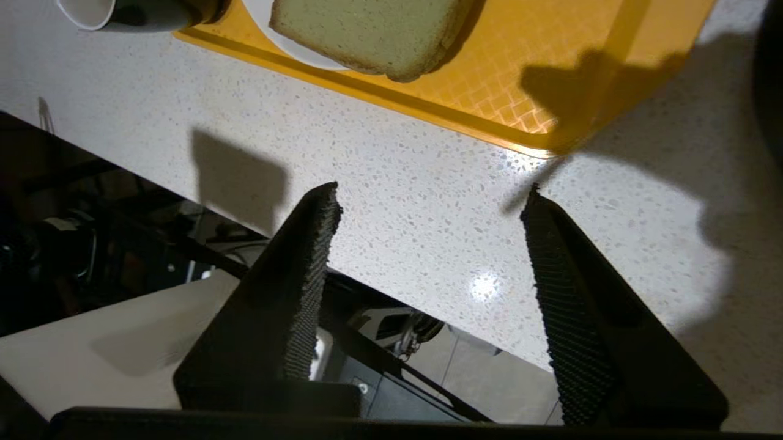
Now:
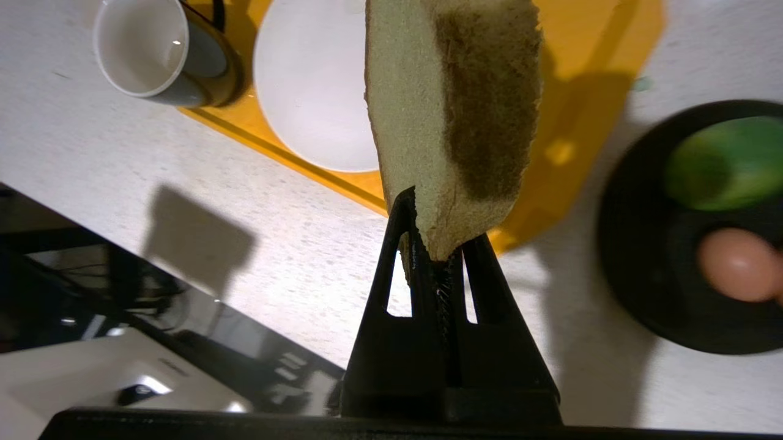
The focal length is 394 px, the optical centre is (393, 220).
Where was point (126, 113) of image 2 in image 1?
[143, 56]
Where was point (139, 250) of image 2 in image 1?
[196, 198]
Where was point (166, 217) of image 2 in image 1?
[205, 160]
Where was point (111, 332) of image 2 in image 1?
[203, 275]
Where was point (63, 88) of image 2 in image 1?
[89, 44]
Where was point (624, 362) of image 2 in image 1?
out of view
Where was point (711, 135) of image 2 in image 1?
out of view
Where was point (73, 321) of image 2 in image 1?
[173, 268]
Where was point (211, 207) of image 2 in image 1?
[239, 142]
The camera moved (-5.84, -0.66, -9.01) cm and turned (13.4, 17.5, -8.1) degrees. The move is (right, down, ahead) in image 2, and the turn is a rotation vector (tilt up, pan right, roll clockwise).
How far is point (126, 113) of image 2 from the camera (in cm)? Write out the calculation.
In image 1: (143, 56)
Lens distortion: small
Without the rotation = (143, 56) rotated by (-13.4, -17.5, 8.1) degrees = (-9, 79)
Disparity in x = -9 − 126 = -135 px
Pixels from centre = -9 − 393 = -402 px
Depth = (focal length × move right − pixels from centre × move ahead) ÷ disparity = (394 × (-5.84) − (-402) × (-9.01)) ÷ (-135) = (-2300.96 − 3622.02) ÷ (-135) = -5922.98 ÷ (-135) = 43.9 cm
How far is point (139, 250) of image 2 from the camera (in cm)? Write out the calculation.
In image 1: (196, 198)
Lens distortion: small
Without the rotation = (196, 198) rotated by (-13.4, -17.5, 8.1) degrees = (9, 252)
Disparity in x = 9 − 139 = -130 px
Pixels from centre = 9 − 393 = -384 px
Depth = (focal length × move right − pixels from centre × move ahead) ÷ disparity = (394 × (-5.84) − (-384) × (-9.01)) ÷ (-130) = (-2300.96 − 3459.84) ÷ (-130) = -5760.8 ÷ (-130) = 44.3 cm
